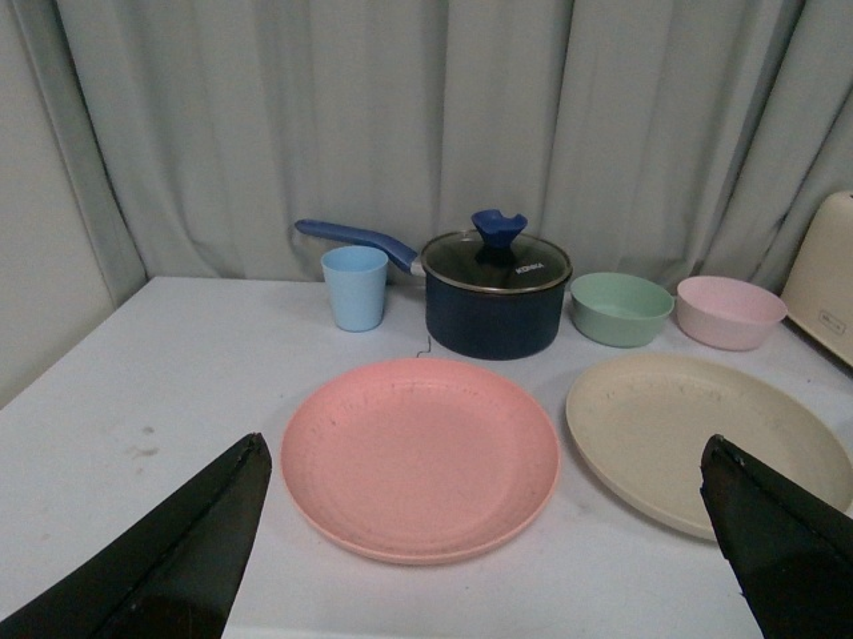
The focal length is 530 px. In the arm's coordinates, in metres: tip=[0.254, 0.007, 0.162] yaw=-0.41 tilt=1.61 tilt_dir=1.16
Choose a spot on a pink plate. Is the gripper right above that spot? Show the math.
Pink plate: at (419, 459)
Going straight down, the gripper lands: below the picture
Offset right in the picture ≈ -0.006 m
Offset up in the picture ≈ 0.270 m
Picture right, in the arm's axes = (cos(yaw), sin(yaw)) = (cos(-0.41), sin(-0.41)) = (0.917, -0.399)
Picture up, in the arm's axes = (-sin(yaw), cos(yaw)) = (0.399, 0.917)
Move = offset right × picture right + offset up × picture up = -0.006 × (0.917, -0.399) + 0.270 × (0.399, 0.917) = (0.102, 0.250) m
New position = tip + move = (0.254, 0.007) + (0.102, 0.250) = (0.356, 0.257) m
Length of the move = √(0.102² + 0.250²) = 0.270 m
Lined up (within 0.02 m)? 0.270 ≥ 0.02, so no
